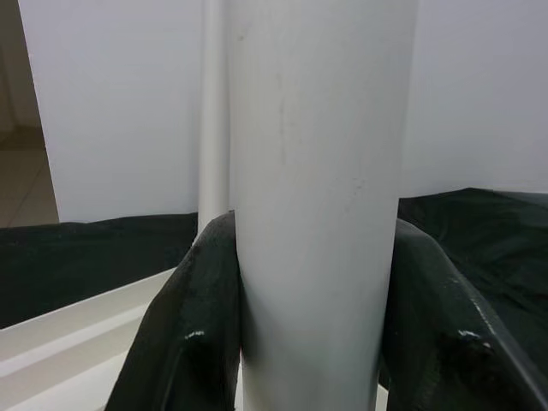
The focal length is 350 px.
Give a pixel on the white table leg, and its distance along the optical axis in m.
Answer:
(316, 172), 0.058 m

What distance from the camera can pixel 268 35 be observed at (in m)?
0.057

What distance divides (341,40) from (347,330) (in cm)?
5.0

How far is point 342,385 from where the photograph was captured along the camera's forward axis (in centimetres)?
6.8

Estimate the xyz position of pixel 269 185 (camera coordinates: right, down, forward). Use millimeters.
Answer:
(-1, -3, 61)

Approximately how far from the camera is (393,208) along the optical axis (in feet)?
0.214

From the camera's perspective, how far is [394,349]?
0.068 meters

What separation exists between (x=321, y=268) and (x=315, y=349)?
1.7 cm

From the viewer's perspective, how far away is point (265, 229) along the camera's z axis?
6.4 centimetres

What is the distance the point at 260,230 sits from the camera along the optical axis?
64mm

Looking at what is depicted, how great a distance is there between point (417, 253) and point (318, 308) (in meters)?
0.023

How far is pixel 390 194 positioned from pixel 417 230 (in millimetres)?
19

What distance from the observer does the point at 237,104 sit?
0.210ft

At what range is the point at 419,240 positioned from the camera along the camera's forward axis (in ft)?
0.238

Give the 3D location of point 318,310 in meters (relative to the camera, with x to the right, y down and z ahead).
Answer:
(0.008, 0.019, 0.063)
